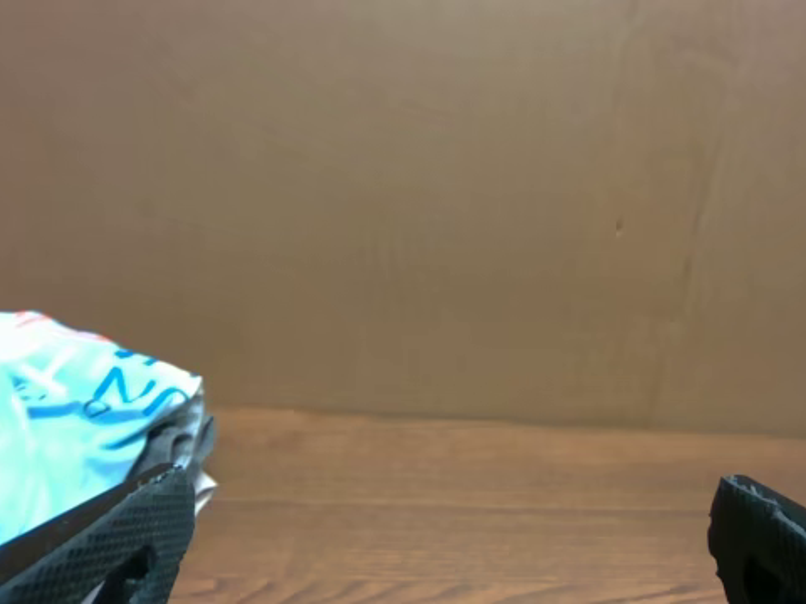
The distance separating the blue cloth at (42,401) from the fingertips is 36.1 centimeters.
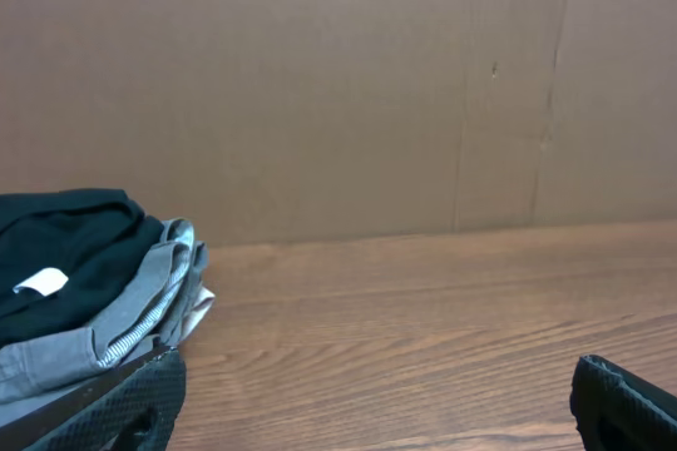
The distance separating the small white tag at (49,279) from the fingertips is 36.3 centimeters.
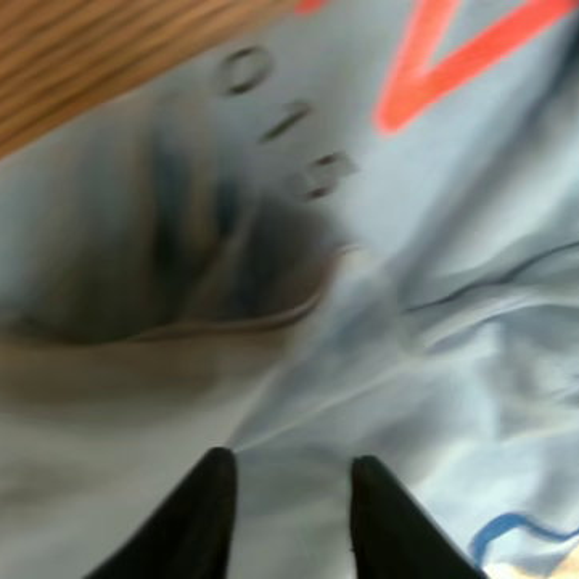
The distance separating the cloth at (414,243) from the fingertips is 7.1 centimeters.
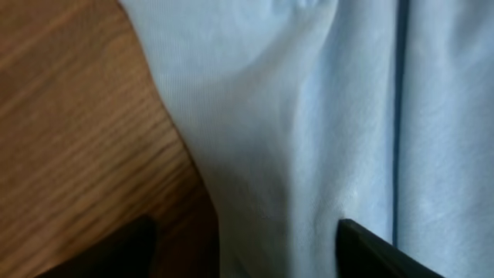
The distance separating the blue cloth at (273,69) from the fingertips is 6.8 centimeters.
